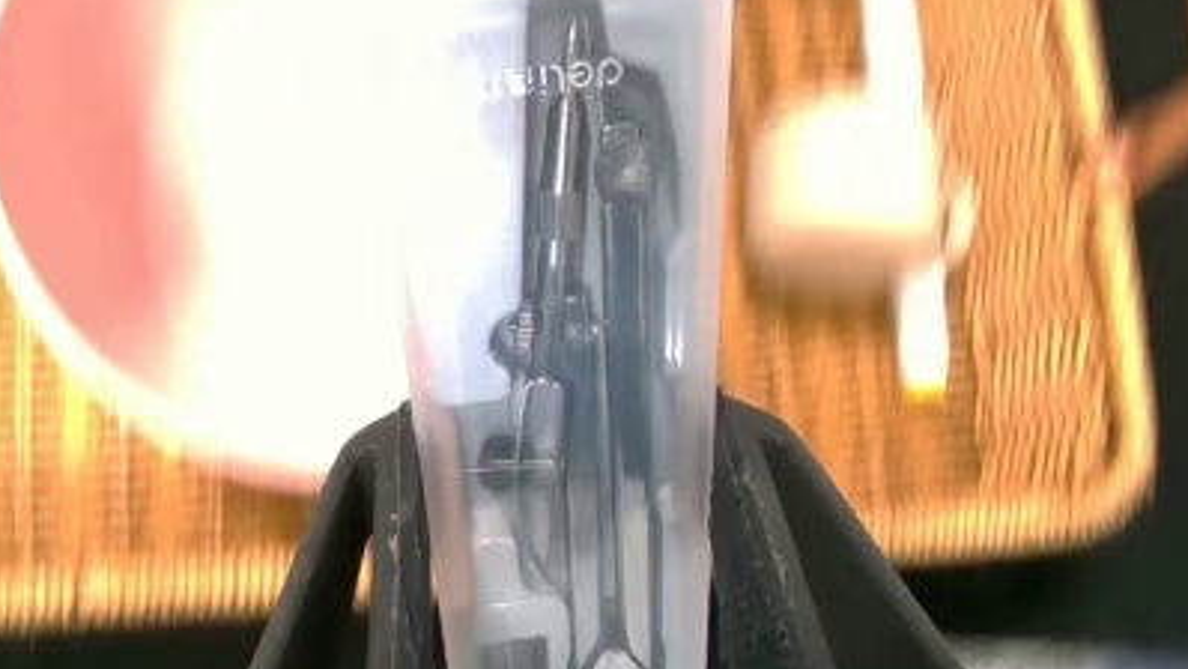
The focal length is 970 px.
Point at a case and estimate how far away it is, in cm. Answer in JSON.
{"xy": [574, 237], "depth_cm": 10.2}
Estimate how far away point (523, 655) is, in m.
0.126
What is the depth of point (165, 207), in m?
0.261
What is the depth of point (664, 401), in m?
0.111
